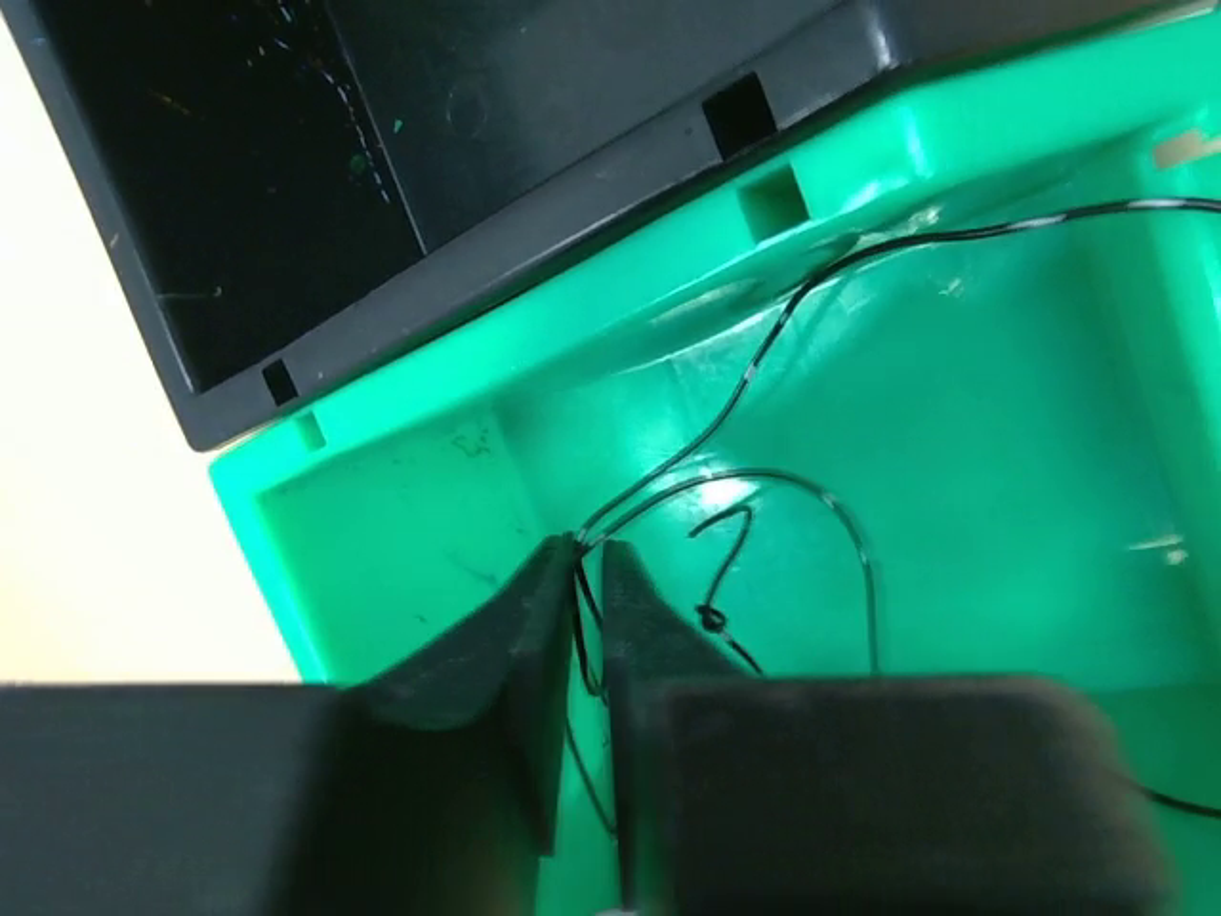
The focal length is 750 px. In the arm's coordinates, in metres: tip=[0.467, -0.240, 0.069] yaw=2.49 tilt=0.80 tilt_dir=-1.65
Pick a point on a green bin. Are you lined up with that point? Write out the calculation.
Green bin: at (1031, 439)
Going straight down, the gripper lands at: (675, 498)
Offset right in the picture ≈ 0.076 m
Offset up in the picture ≈ 0.022 m
Picture right, in the arm's axes = (cos(yaw), sin(yaw)) = (cos(2.49), sin(2.49)) = (-0.795, 0.606)
Picture up, in the arm's axes = (-sin(yaw), cos(yaw)) = (-0.606, -0.795)
Move = offset right * picture right + offset up * picture up = 0.076 * (-0.795, 0.606) + 0.022 * (-0.606, -0.795) = (-0.074, 0.029) m
Target = tip + move = (0.467, -0.240) + (-0.074, 0.029) = (0.393, -0.211) m
Length of the move = sqrt((-0.074)^2 + 0.029^2) = 0.079 m
Lined up (within 0.02 m)? 0.079 >= 0.02, so no
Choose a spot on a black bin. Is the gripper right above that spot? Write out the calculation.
Black bin: at (212, 134)
Going straight down, the gripper lands at: (675, 498)
Offset right in the picture ≈ -0.081 m
Offset up in the picture ≈ 0.084 m
Picture right, in the arm's axes = (cos(yaw), sin(yaw)) = (cos(2.49), sin(2.49)) = (-0.795, 0.606)
Picture up, in the arm's axes = (-sin(yaw), cos(yaw)) = (-0.606, -0.795)
Move = offset right * picture right + offset up * picture up = -0.081 * (-0.795, 0.606) + 0.084 * (-0.606, -0.795) = (0.013, -0.116) m
Target = tip + move = (0.467, -0.240) + (0.013, -0.116) = (0.480, -0.356) m
Length of the move = sqrt(0.013^2 + (-0.116)^2) = 0.117 m
Lined up (within 0.02 m)? 0.117 >= 0.02, so no
